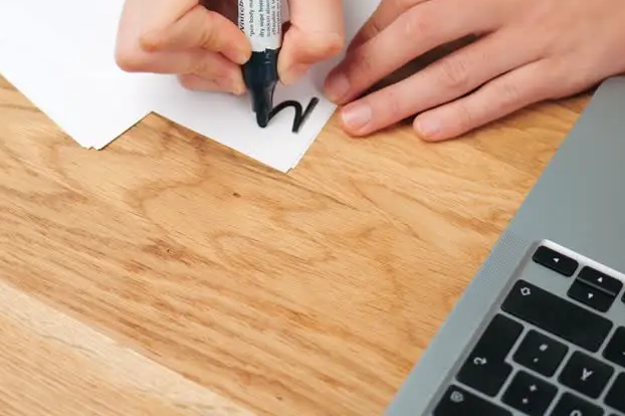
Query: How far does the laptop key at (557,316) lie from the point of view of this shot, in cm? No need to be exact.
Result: Roughly 70 cm.
